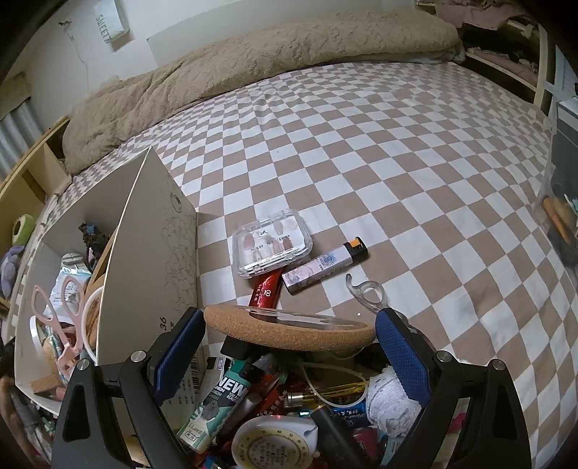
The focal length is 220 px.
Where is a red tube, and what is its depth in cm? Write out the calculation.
Position in the image: (267, 290)
Opposite edges: (252, 285), (280, 290)
Span in the image = √((280 - 252)² + (290 - 285)²) = 28 px
Actual span ≈ 2.5 cm
Depth = focal length · actual span / span in the image = 220 · 2.5 / 28 = 19.6 cm
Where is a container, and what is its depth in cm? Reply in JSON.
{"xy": [152, 253], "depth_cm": 15.3}
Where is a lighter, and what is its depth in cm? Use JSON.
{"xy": [325, 265], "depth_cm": 18.7}
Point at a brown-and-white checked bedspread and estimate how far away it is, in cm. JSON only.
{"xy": [361, 152], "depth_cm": 28.4}
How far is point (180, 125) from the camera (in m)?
0.515
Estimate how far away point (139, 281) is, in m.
0.128
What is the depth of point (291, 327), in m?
0.096
